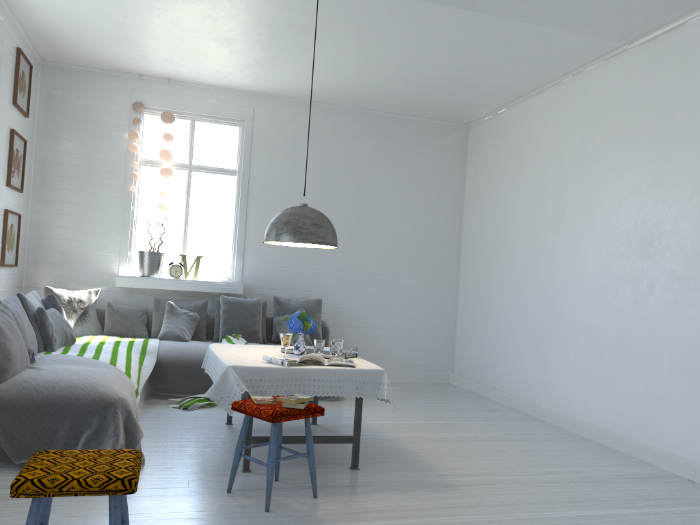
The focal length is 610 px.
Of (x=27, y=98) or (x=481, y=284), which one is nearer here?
(x=27, y=98)

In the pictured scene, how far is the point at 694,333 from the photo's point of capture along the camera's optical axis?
15.3 ft

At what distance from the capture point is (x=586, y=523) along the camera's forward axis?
3.57 m

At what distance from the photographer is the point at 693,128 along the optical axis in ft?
15.8

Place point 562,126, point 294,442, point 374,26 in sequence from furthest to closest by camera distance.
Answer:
point 562,126 > point 374,26 > point 294,442

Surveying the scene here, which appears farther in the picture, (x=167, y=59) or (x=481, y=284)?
(x=481, y=284)

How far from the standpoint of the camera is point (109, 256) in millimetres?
7348

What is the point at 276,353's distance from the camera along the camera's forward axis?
191 inches

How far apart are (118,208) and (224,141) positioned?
61.4 inches

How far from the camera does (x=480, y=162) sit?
822 centimetres

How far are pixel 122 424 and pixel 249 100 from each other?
4.98 meters

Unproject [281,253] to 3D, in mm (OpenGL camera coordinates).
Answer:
(-891, 265, -7938)

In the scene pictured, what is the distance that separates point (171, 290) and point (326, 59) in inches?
132

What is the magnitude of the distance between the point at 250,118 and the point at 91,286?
2869 mm

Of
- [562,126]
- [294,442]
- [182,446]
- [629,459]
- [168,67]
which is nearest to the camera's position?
[294,442]

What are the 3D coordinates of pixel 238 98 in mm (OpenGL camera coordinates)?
(-1425, 2250, -7775)

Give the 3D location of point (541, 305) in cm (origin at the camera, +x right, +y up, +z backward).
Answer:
(210, -35, -665)

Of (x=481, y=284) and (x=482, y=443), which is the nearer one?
(x=482, y=443)

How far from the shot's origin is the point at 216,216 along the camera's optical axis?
777 cm

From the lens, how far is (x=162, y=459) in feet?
13.9

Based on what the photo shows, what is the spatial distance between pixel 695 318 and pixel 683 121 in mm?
1601

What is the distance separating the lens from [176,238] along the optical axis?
7.64 metres

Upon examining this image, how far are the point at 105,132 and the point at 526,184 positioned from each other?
16.6 feet
